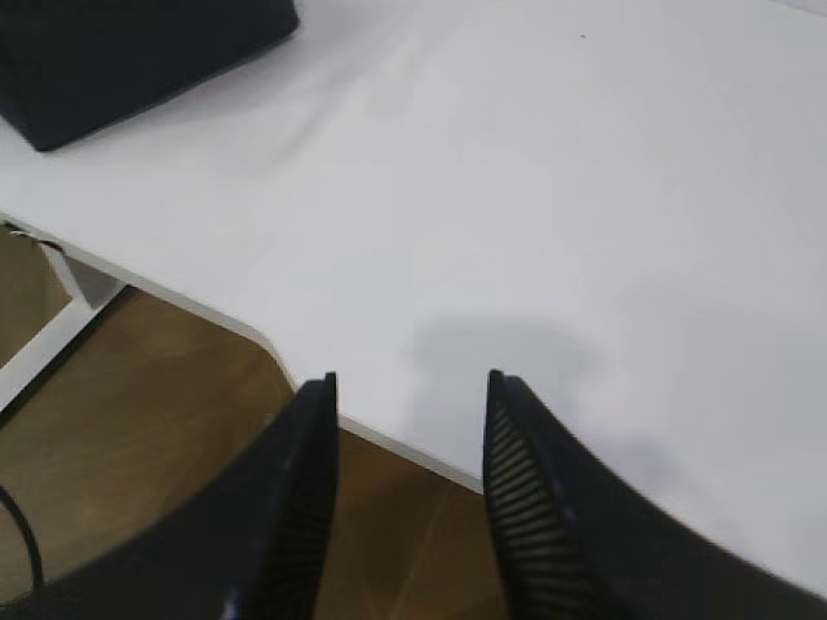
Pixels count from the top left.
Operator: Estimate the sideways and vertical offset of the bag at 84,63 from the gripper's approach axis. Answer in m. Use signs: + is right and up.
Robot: [-0.208, 0.032]
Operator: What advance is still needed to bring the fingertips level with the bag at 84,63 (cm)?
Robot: 35.1
